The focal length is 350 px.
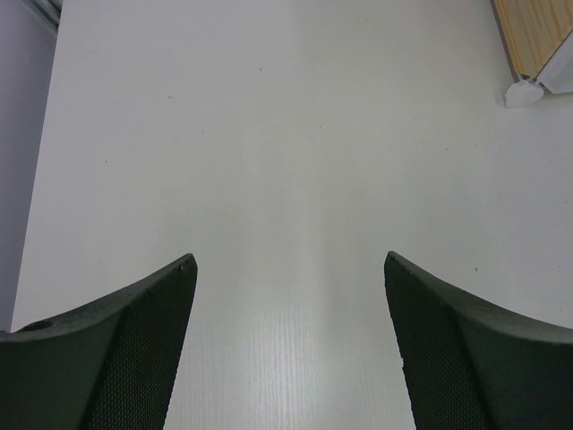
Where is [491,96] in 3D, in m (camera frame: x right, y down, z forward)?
(0.234, -0.141, 0.408)

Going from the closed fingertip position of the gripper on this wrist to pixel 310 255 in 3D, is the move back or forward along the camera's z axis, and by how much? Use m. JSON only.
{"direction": "forward", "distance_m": 0.238}

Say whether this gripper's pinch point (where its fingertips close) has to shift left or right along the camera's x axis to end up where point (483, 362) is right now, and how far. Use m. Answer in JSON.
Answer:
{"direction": "right", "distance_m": 0.041}

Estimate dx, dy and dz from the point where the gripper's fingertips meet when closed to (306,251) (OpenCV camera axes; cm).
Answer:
(1.8, 2.0, 24.0)

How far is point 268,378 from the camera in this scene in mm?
358

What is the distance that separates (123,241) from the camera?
16.72 inches

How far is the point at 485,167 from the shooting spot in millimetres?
385

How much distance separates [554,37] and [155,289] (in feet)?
1.344

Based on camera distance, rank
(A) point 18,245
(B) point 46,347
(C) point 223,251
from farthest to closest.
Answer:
(A) point 18,245 → (C) point 223,251 → (B) point 46,347

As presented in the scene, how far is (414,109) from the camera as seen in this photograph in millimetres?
417

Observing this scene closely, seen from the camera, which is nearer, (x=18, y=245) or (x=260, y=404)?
(x=260, y=404)

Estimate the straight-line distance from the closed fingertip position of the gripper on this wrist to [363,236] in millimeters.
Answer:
249

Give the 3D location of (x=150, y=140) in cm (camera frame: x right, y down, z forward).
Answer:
(-18.5, -10.1, 46.0)

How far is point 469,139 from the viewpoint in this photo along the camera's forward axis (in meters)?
0.397

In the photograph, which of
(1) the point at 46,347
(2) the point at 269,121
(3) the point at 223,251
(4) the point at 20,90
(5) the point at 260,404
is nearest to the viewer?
(1) the point at 46,347

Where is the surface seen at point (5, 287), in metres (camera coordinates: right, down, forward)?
(-0.374, 0.092, 0.454)

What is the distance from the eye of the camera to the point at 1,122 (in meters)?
0.478

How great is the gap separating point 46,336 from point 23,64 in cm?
62.8

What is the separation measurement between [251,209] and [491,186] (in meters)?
0.268

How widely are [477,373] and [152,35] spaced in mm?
582

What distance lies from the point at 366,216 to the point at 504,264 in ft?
0.483

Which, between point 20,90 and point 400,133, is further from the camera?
point 20,90

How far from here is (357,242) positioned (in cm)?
38.4

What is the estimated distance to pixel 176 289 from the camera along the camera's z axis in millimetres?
124

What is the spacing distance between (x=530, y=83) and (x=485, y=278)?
213 mm

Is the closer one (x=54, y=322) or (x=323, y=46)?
(x=54, y=322)

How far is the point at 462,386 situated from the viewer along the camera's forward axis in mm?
80
